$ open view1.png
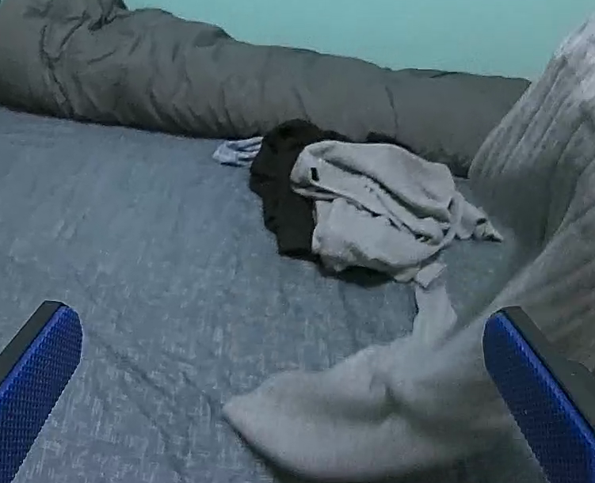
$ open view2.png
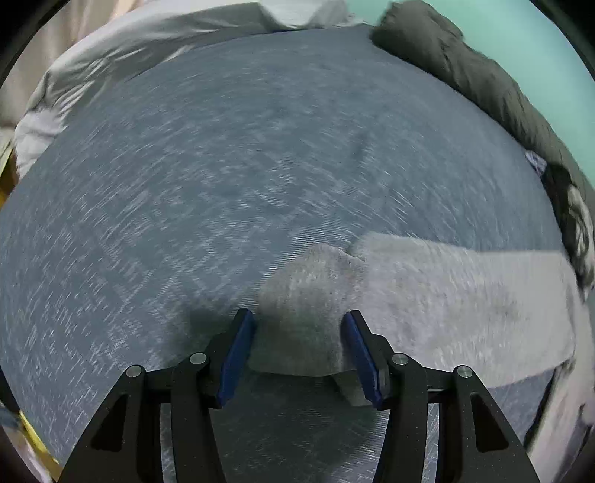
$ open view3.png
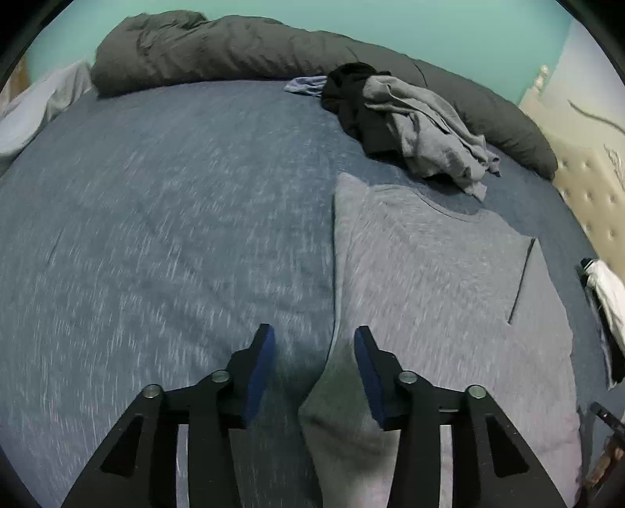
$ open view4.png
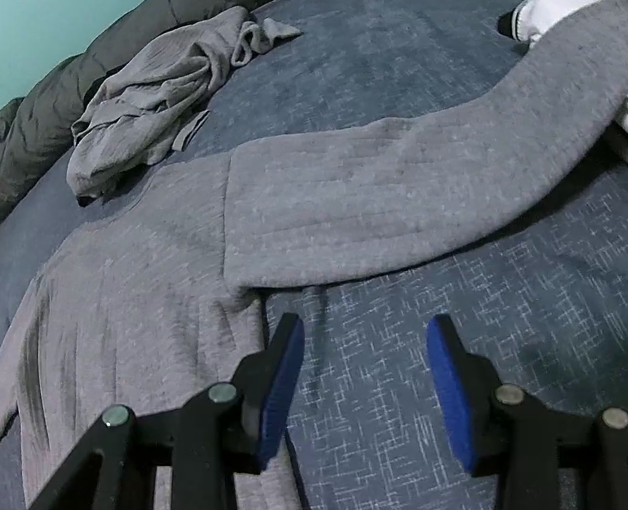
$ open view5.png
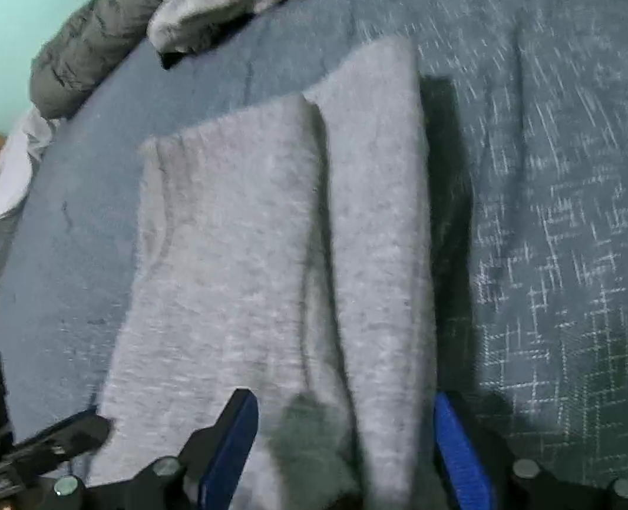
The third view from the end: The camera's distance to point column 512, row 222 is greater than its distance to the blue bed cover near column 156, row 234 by 17.9 centimetres.
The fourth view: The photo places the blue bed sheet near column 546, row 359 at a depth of 18.3 centimetres.
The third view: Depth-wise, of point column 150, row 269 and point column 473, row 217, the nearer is point column 150, row 269.
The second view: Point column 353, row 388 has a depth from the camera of 11.6 centimetres.
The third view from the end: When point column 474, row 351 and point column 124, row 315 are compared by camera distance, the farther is point column 474, row 351.
